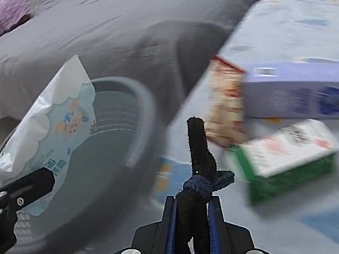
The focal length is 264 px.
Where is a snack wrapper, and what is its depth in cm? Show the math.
Pixel: (223, 106)
Opposite edges: (211, 102), (242, 101)
Size in pixels = √((242 - 211)² + (102 - 101)²) = 31 px
Physical size ≈ 2.9 cm
Distance from the camera = focal length × physical size / size in pixels = 264 × 2.9 / 31 = 24.7 cm
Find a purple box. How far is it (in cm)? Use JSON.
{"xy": [318, 96], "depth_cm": 21.7}
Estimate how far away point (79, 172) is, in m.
0.435
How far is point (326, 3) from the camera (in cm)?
41.9
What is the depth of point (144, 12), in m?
0.475
